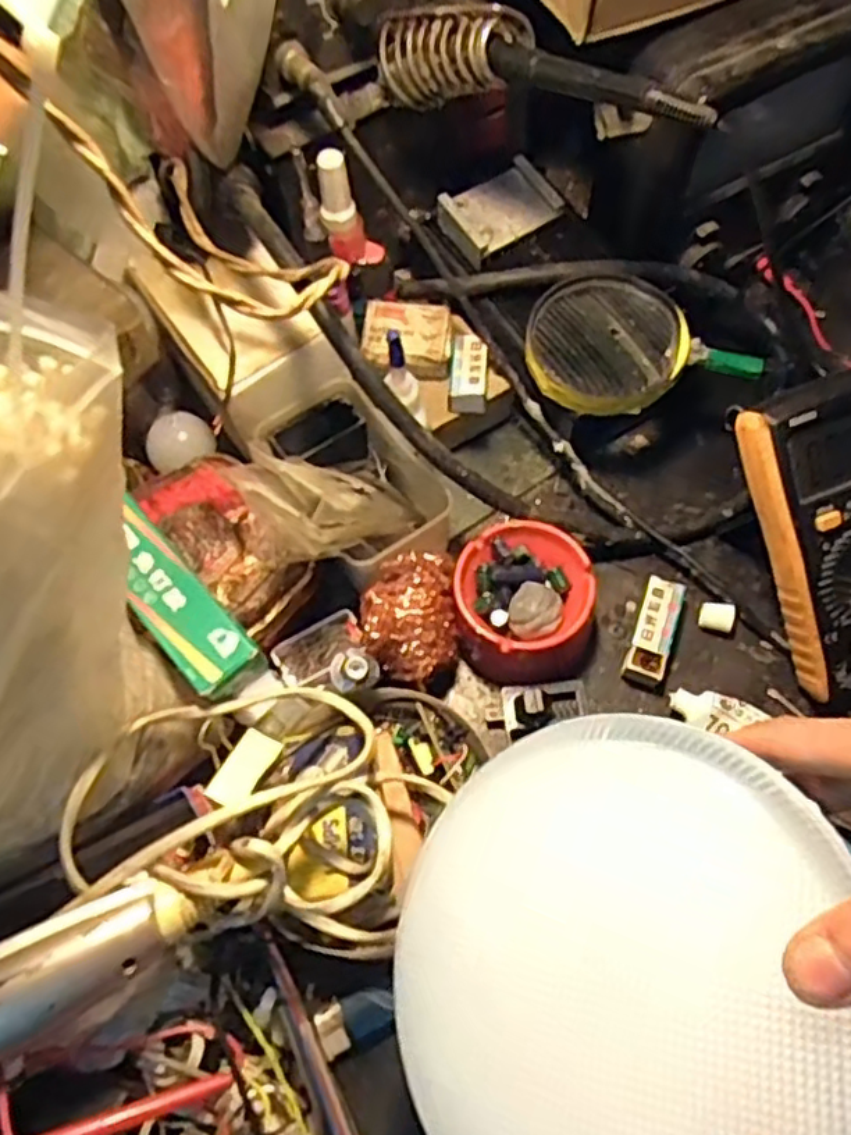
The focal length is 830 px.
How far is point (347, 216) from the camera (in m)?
0.463
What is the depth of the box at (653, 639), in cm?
48.7
